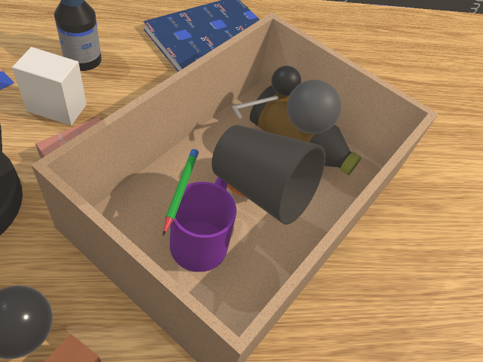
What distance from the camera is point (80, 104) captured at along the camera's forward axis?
2.043ft

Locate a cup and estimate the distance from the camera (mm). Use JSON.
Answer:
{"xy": [270, 170], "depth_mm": 432}

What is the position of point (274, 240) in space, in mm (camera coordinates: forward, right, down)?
(554, 40, 72)

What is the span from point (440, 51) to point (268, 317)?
26.49 inches

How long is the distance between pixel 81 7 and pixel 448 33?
2.194ft

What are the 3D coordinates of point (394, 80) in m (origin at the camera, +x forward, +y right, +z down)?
(0.770, 0.258, -0.170)

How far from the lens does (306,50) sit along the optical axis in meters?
0.61

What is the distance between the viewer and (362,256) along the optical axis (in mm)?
562

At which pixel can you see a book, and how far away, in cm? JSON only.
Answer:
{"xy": [198, 30], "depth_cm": 74.8}

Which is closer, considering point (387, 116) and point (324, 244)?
point (324, 244)

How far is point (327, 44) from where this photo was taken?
80.2 cm

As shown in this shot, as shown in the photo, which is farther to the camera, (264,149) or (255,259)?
(255,259)

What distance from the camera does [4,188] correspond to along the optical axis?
1.665ft

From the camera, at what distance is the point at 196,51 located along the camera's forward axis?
0.72 metres

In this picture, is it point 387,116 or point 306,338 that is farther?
point 387,116

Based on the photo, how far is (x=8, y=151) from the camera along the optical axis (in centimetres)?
57.9

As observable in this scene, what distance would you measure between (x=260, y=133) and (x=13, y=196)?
28.6 centimetres

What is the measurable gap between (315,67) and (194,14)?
10.51 inches

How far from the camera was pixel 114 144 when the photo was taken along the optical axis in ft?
1.65
